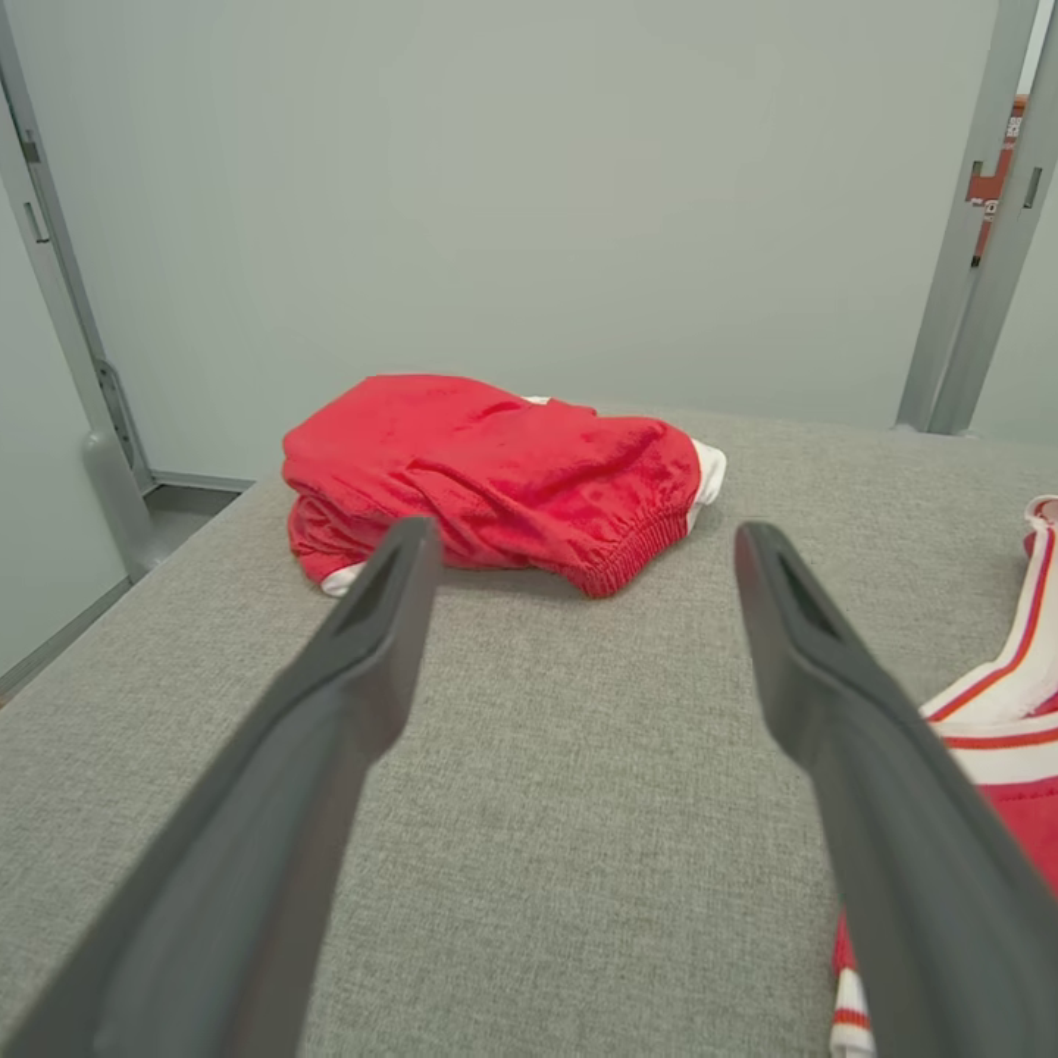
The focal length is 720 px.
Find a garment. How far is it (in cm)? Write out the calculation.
Pixel: (560, 490)
Edges: (288, 484), (719, 486)
Apparent size = √((719 − 288)² + (486 − 484)²) = 431 px
Actual size ≈ 19.1 cm
Distance = focal length × actual size / apparent size = 720 × 19.1 / 431 = 31.9 cm
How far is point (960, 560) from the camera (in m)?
0.324
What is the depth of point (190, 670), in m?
0.283
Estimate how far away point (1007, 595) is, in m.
0.302
